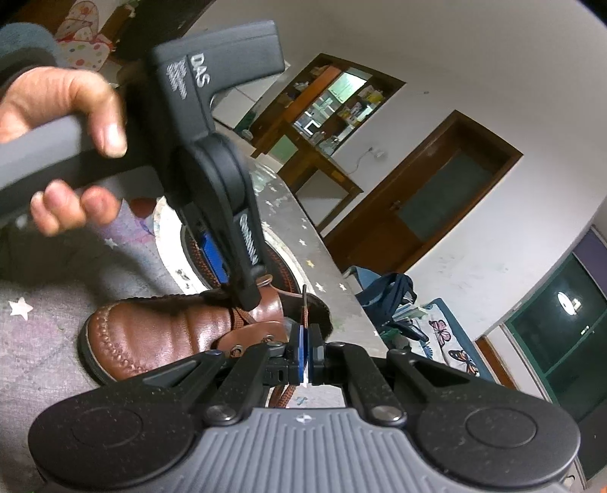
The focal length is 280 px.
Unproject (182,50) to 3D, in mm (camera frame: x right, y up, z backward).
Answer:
(-52, 92, -87)

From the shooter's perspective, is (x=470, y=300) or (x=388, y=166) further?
(x=388, y=166)

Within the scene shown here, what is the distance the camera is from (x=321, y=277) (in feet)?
1.976

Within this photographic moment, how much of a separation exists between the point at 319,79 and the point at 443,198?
9.366ft

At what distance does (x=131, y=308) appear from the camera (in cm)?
17.5

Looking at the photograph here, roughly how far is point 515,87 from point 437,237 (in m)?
1.729

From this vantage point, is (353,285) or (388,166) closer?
(353,285)

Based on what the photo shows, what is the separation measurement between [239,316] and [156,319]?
66 millimetres

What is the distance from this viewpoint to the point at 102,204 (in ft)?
0.378

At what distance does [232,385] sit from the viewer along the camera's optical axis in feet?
0.213

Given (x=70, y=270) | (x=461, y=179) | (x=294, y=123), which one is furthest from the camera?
(x=294, y=123)

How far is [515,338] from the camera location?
73.37 inches

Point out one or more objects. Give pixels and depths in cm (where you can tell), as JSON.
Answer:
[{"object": "brown lace", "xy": [304, 311]}, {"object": "shoe", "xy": [159, 334], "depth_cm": 17.7}]

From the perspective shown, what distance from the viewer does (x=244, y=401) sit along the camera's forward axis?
0.058 metres

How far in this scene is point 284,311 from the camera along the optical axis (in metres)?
0.304

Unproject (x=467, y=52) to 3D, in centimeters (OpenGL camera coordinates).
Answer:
(175.2, 226.1, -198.3)

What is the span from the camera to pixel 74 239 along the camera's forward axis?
210 mm

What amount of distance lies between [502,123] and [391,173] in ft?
3.893
